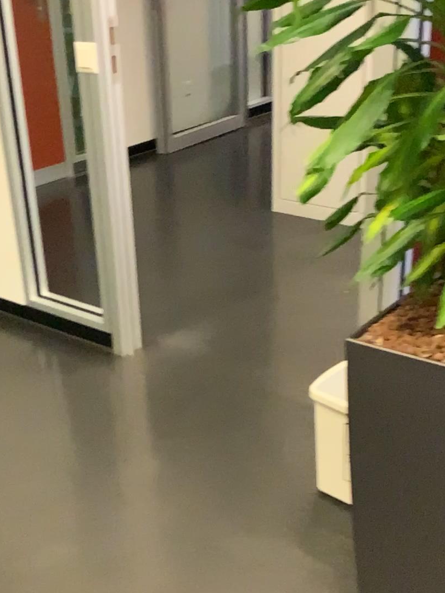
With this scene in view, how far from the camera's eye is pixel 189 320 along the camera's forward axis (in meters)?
3.39

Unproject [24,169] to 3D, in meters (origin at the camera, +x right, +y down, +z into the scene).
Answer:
(-0.74, -0.48, 3.29)

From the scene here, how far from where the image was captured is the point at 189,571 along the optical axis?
206cm

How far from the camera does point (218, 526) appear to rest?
2.21 meters

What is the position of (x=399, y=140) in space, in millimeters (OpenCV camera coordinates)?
(252, -223, 1301)

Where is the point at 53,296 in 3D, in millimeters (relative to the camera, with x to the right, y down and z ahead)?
(-654, -1, 3364)

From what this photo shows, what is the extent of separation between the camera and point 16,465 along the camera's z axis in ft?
8.18

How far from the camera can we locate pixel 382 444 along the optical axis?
1528 mm

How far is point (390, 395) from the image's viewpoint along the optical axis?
1475 millimetres

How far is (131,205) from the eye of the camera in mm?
4519

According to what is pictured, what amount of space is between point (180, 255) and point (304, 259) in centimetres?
57

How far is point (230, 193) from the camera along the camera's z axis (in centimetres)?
500

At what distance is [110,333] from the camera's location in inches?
123
